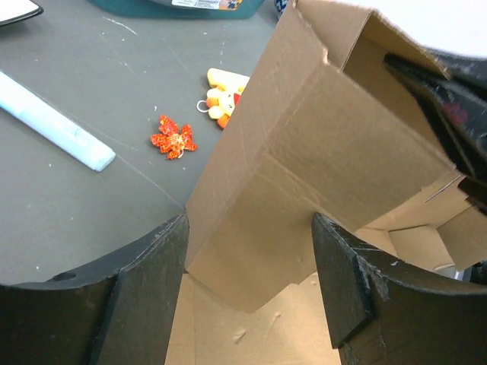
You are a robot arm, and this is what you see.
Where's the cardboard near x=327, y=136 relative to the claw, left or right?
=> right
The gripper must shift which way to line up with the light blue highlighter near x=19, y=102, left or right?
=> left
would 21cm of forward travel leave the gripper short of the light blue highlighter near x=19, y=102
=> no
